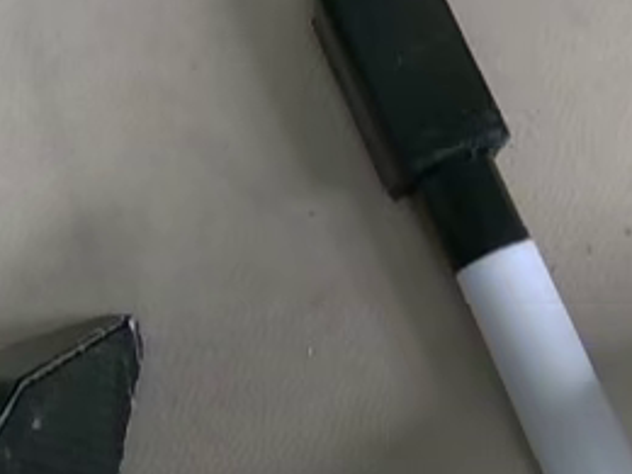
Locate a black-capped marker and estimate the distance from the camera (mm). <421, 96>, 98 millimetres
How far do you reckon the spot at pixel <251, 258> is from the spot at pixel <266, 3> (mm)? about 31 millimetres
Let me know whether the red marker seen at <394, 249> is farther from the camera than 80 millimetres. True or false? There isn't a red marker in this view.
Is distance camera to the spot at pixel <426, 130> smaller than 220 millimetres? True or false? true
